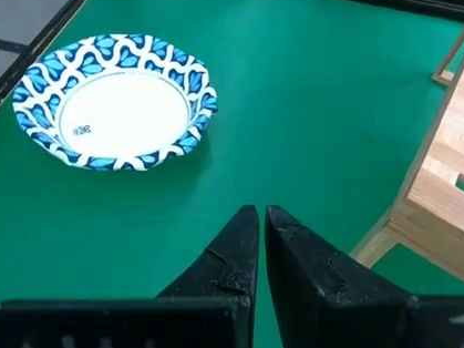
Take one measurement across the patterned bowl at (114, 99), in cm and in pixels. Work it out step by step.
Physical size ≈ 17.5 cm
Edge pixels: (13, 102), (215, 102)
Apparent size = 215 - 13 = 202 px
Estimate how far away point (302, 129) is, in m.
0.400
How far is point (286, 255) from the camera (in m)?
0.077
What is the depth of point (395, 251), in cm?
31.6
